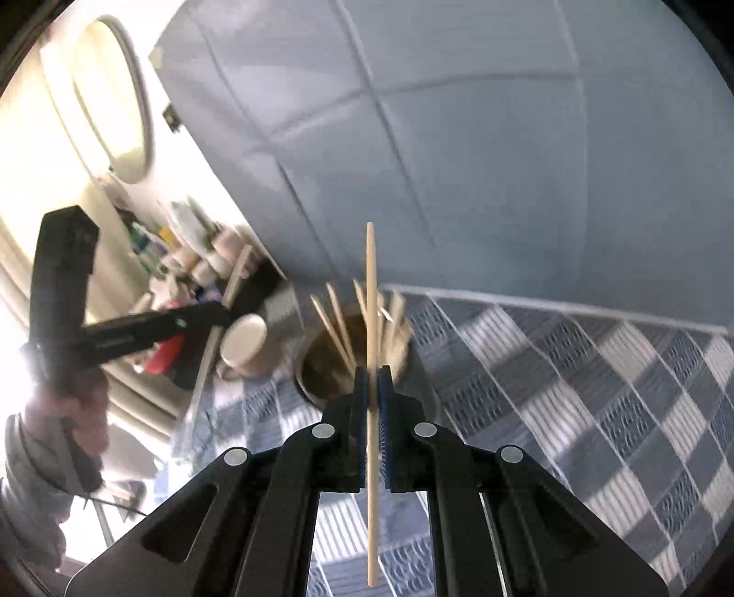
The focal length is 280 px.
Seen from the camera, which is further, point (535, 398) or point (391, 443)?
point (535, 398)

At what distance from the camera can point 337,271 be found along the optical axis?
1.746 feet

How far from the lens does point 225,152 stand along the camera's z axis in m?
0.397

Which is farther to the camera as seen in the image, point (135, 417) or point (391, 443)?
point (135, 417)

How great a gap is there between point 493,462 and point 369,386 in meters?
0.062

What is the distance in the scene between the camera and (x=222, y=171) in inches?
17.42

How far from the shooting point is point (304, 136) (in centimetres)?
31.6

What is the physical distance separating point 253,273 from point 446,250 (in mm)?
424

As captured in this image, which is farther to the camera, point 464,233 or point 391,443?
point 464,233

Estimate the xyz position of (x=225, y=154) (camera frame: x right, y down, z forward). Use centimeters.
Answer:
(-24.7, -26.6, 40.3)

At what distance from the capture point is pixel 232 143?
373 mm

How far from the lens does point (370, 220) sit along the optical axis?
39.1 cm

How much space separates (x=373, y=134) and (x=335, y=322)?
0.213 m

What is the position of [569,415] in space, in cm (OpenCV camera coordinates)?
(24.0, 12.9, 25.2)

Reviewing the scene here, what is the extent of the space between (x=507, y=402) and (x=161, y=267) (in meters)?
0.989

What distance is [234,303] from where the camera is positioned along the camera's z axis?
56.0 centimetres

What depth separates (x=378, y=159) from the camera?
0.304m

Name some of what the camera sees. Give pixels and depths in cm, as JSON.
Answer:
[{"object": "checked tablecloth", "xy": [573, 391], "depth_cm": 26.8}, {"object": "utensil holder", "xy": [353, 353], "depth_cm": 27.5}]
